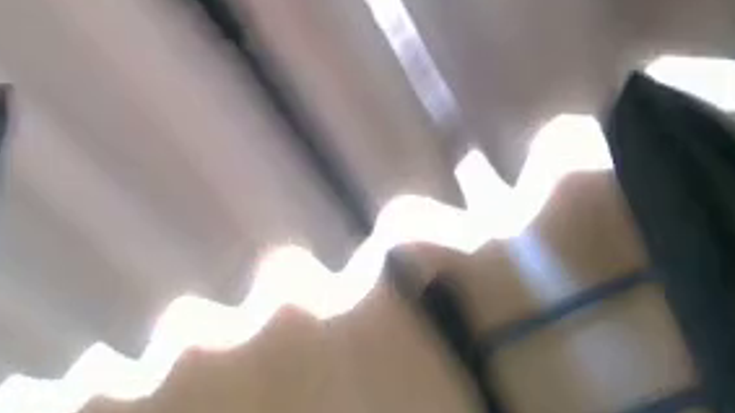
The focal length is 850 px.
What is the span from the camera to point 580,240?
1.202 metres

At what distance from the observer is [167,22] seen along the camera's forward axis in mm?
816

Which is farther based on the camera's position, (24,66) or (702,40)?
(702,40)

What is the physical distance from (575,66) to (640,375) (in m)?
0.383

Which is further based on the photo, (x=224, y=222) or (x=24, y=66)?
(x=224, y=222)

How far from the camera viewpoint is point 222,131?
0.950 meters

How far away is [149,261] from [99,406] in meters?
0.383

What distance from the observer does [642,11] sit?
3.326 ft

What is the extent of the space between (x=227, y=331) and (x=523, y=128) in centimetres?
53.3

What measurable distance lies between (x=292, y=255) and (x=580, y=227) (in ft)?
1.297

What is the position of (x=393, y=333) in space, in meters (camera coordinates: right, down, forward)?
(0.032, 0.178, 1.234)

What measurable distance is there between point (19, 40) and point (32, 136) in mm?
138

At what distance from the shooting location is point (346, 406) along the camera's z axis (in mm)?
1206

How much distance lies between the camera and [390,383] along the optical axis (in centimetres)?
119.9

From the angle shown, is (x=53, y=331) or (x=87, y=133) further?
(x=53, y=331)

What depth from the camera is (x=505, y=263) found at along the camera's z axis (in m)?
1.223

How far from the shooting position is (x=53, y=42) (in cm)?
78.5

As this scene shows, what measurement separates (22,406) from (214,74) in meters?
0.736

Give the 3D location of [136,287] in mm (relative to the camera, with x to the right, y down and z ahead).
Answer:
(-318, 110, 1135)

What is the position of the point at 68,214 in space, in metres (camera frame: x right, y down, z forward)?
(-0.361, 0.010, 0.985)

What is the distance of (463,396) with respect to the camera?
3.772ft
